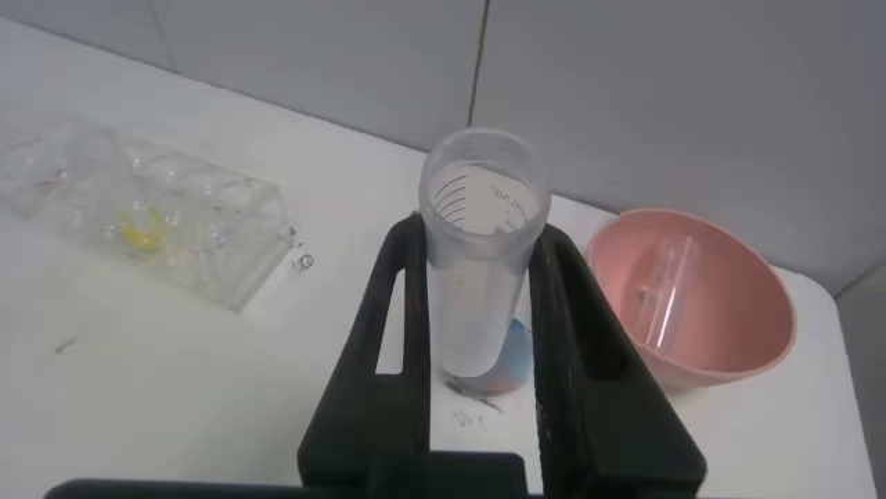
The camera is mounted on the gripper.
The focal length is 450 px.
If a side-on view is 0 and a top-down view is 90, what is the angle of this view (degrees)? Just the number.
50

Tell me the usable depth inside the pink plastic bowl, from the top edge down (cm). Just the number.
6.9

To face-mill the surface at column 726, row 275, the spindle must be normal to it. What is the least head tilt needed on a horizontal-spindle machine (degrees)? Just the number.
22

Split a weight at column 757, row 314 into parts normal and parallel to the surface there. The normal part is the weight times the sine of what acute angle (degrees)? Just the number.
19

